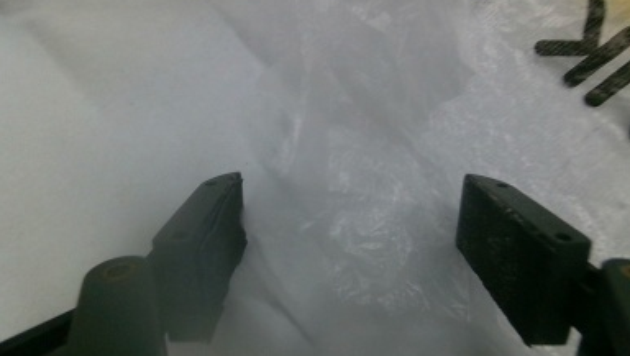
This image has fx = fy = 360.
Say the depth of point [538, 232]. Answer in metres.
0.06 m

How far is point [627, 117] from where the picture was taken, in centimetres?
12 cm

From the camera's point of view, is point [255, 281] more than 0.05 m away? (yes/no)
yes

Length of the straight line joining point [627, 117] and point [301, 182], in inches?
4 in

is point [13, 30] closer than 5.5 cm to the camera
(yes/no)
no

